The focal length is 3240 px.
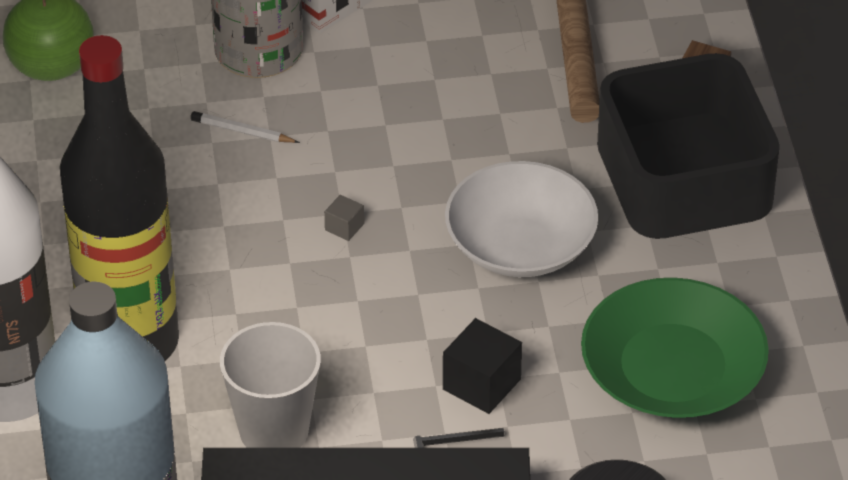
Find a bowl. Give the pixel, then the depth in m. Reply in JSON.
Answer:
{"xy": [521, 218], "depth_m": 2.562}

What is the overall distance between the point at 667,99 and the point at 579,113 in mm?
72

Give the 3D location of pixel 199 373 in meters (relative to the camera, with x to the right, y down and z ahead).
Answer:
(-0.170, 0.101, 2.456)

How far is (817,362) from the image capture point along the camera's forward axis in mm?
2463

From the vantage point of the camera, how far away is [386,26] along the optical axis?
8.928 ft

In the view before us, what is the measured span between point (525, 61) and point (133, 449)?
681 millimetres

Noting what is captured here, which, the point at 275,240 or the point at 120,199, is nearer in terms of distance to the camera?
the point at 120,199

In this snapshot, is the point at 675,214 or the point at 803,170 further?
the point at 803,170

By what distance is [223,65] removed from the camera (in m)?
2.68

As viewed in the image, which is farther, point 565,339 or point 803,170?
point 803,170

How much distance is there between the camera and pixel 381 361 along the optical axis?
2.46 m

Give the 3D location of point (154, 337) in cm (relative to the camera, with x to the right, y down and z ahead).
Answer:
(-20.3, 7.3, 243.7)

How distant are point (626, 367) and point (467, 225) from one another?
185 millimetres

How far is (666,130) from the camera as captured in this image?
103.59 inches

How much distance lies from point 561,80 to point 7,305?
566 millimetres

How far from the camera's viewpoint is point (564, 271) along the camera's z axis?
8.294ft

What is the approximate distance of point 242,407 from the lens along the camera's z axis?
2.36 metres

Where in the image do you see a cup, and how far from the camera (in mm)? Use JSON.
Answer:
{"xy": [271, 383], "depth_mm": 2417}

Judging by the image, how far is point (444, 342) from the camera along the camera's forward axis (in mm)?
2477
